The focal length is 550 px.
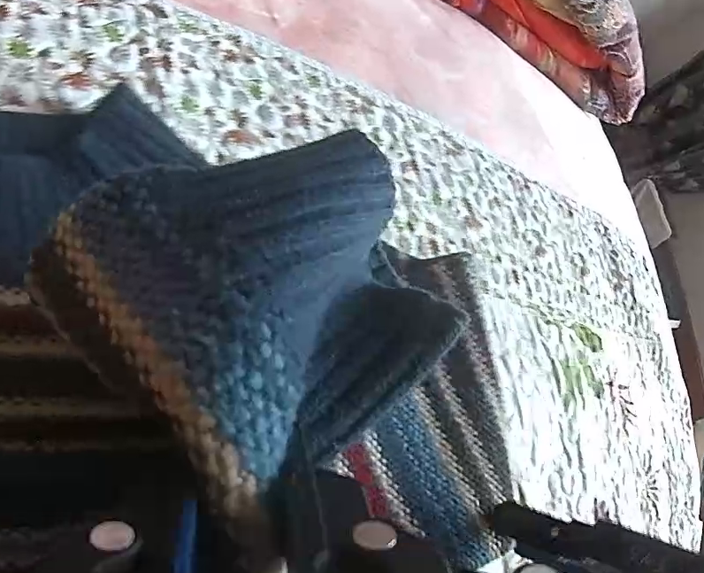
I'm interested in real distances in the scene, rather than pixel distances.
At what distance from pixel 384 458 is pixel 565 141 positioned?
0.577 m

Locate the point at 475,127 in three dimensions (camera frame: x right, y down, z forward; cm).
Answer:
(12.1, -14.9, 49.5)

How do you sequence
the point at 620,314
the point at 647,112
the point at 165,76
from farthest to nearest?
1. the point at 647,112
2. the point at 620,314
3. the point at 165,76

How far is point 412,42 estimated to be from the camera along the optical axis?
49.2 cm

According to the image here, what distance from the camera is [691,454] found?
0.649 m

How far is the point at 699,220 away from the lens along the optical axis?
208.6 centimetres

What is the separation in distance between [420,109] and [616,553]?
1.191ft

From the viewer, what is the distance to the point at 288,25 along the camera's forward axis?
14.81 inches

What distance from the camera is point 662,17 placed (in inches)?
84.00

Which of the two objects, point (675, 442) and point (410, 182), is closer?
point (410, 182)

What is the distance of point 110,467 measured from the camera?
0.174 meters

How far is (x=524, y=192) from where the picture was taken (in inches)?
19.49

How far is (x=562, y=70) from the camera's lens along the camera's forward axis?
0.728 m

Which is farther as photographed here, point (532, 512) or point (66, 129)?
point (532, 512)

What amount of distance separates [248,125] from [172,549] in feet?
0.888

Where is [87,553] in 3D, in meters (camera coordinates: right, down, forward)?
(-0.036, 0.039, 0.064)

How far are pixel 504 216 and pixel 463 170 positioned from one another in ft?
0.176

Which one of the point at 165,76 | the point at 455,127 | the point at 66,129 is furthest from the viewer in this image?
the point at 455,127

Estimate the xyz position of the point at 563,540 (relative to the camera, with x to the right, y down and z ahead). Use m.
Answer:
(0.103, 0.113, 0.218)

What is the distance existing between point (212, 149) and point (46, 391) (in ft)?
0.523

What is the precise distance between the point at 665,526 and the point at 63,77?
2.342ft

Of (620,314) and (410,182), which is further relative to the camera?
(620,314)

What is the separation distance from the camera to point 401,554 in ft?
0.240
